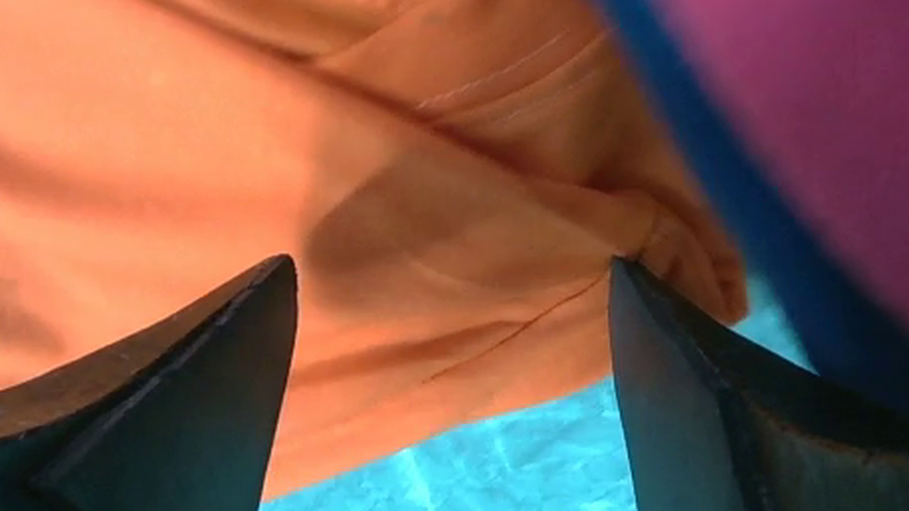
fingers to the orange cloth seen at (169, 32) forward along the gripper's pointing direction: 0.04 meters.
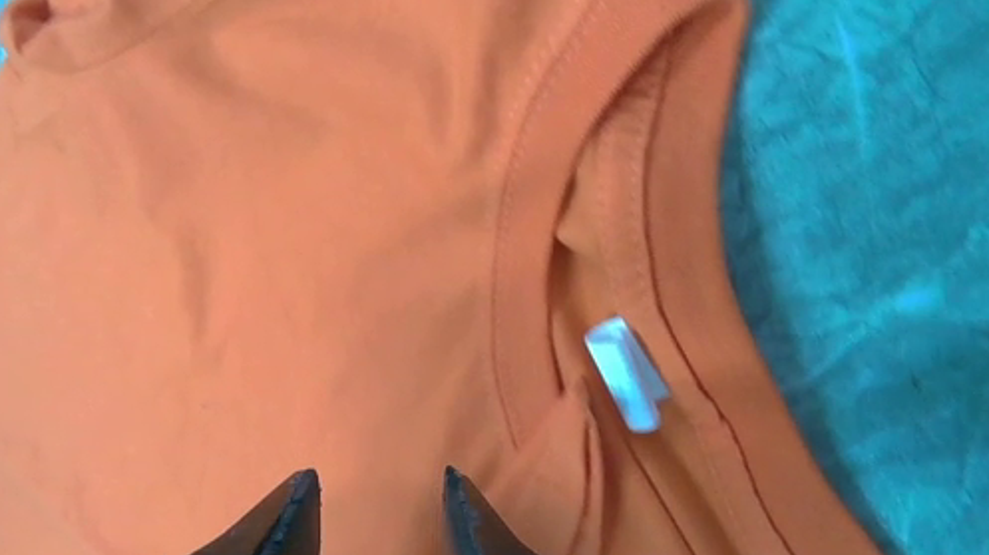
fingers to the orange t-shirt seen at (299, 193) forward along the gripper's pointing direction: 0.14 meters.
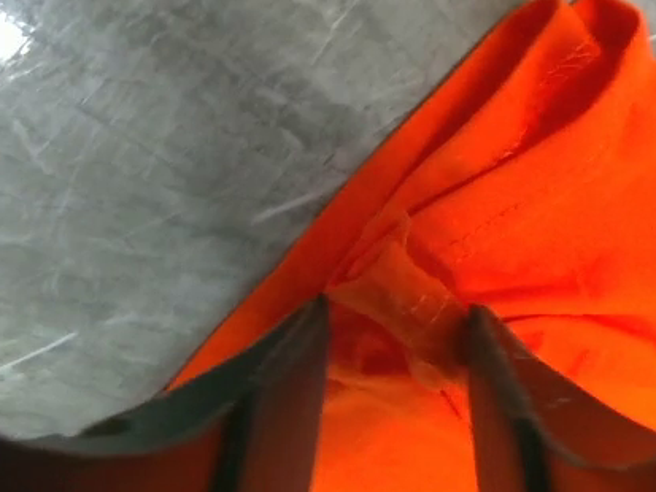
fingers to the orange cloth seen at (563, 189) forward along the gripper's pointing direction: 0.03 meters.
